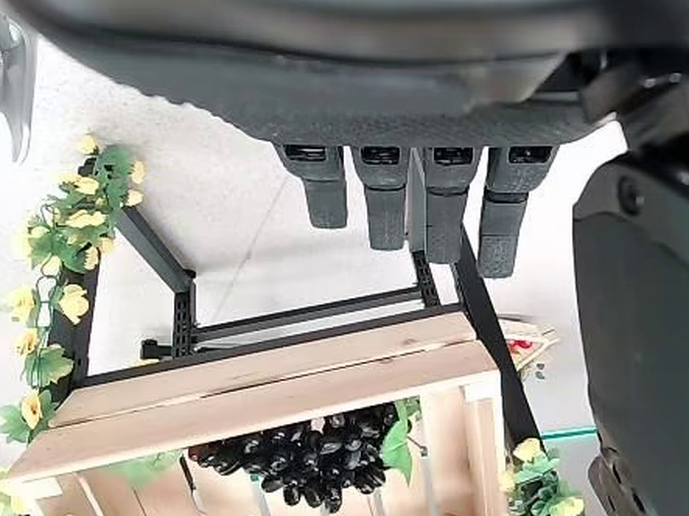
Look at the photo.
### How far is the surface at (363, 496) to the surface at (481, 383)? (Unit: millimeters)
276 mm

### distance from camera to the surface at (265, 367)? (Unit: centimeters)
50.6 cm

